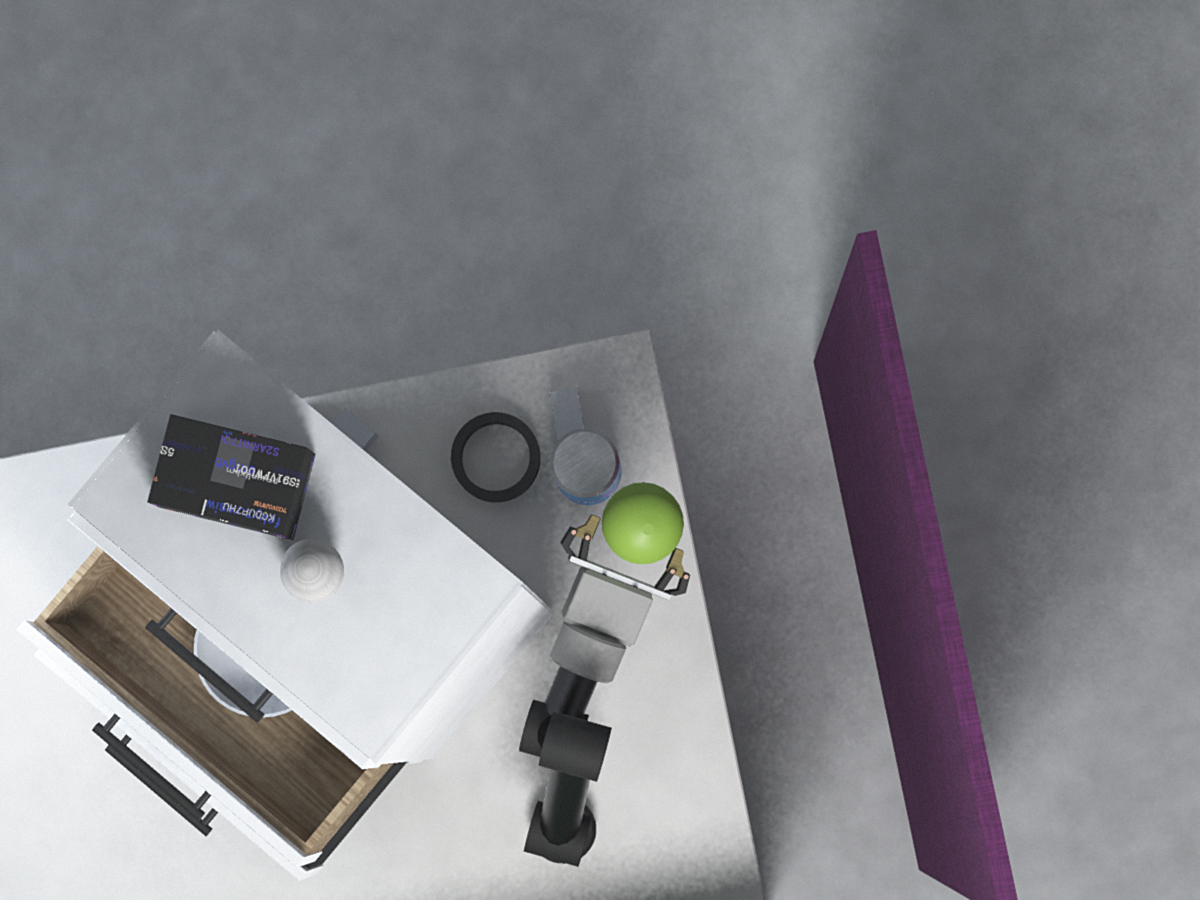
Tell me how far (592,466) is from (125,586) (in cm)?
51.3

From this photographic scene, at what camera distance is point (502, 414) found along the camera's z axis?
118.67 inches

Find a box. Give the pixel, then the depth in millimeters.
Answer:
[231, 477], 2414 millimeters

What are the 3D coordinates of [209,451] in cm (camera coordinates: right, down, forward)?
(-34.4, 0.1, 241.7)

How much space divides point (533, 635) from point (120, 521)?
2.100ft

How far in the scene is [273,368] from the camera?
3719mm

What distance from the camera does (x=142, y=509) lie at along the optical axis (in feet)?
8.111

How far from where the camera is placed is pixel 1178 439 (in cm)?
367.1

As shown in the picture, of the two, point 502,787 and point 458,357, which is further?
point 458,357

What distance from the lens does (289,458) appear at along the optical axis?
7.919 feet

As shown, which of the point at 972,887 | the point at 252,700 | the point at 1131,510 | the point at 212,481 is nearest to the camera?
the point at 212,481

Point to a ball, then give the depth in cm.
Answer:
[312, 570], 240.5 cm

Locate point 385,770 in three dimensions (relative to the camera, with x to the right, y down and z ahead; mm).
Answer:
(-211, 316, 2699)

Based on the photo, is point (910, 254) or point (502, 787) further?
point (910, 254)

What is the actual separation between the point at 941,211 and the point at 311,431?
1466mm

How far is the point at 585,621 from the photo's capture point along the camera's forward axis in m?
2.774

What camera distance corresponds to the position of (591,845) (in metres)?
2.955

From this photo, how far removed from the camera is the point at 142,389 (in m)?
3.721

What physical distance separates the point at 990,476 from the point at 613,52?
30.40 inches
